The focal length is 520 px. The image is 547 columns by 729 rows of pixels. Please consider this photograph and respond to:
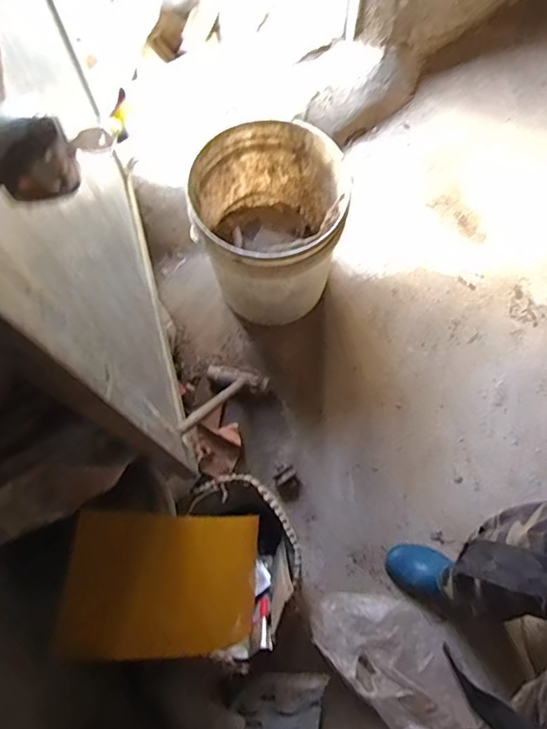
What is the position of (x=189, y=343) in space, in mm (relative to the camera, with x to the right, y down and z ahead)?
(-197, -48, 1234)

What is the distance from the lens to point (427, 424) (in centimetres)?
118.0

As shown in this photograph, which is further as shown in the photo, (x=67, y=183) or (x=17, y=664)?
(x=17, y=664)

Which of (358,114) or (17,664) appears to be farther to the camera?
(358,114)

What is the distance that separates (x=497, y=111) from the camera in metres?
1.42

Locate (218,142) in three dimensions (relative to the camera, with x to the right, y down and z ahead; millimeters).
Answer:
(-105, -422, 1000)

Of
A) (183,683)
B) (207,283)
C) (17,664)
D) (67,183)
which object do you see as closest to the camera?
(67,183)

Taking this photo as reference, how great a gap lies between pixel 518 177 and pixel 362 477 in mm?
920

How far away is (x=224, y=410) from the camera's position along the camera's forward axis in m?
1.18

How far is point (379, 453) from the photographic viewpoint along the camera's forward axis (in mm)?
1160

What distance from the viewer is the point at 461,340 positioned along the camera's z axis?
4.003ft

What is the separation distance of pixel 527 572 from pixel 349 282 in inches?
38.68

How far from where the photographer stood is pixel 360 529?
1.11m

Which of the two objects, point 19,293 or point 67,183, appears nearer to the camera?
point 67,183

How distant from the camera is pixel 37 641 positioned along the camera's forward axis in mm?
790

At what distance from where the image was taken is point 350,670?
2.963 feet

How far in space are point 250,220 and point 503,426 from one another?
2.364ft

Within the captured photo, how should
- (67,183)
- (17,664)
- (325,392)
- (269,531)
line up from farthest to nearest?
(325,392) > (269,531) > (17,664) > (67,183)

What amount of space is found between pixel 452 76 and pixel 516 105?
7.47 inches

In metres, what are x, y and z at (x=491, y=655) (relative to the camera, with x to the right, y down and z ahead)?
(0.423, 0.564, 1.017)

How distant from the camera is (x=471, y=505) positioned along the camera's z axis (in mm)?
1123

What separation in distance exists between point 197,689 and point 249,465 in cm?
42.0

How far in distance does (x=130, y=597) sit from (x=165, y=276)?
29.00 inches
